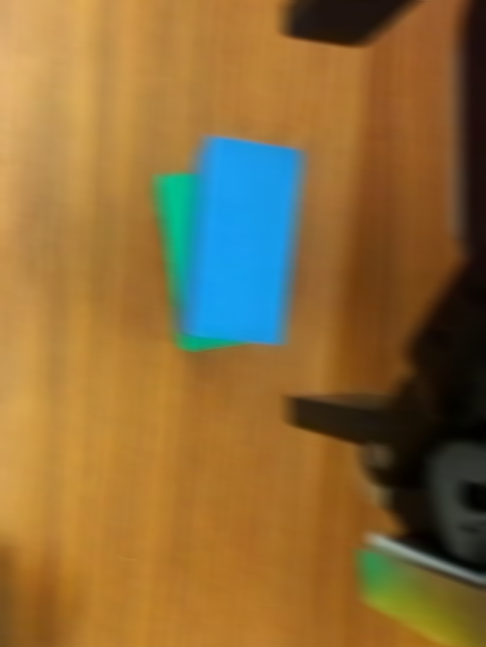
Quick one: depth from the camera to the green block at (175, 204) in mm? Looking through the camera, the green block at (175, 204) is about 233 mm away.
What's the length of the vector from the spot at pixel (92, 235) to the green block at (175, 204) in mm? The green block at (175, 204) lies at a distance from the spot at pixel (92, 235) of about 35 mm.
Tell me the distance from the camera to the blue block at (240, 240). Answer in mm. The blue block at (240, 240) lies at roughly 204 mm from the camera.
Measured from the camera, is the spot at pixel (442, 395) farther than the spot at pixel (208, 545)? nope
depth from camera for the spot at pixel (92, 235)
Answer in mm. The image puts the spot at pixel (92, 235) at a depth of 242 mm.
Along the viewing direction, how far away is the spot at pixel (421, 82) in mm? The estimated depth of the spot at pixel (421, 82) from the camera is 265 mm.
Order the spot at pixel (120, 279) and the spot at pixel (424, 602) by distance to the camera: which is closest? Of the spot at pixel (120, 279) and the spot at pixel (424, 602), the lower depth value goes to the spot at pixel (424, 602).
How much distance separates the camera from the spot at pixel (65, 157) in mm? Relative to the camera, the spot at pixel (65, 157) sits at a depth of 238 mm.
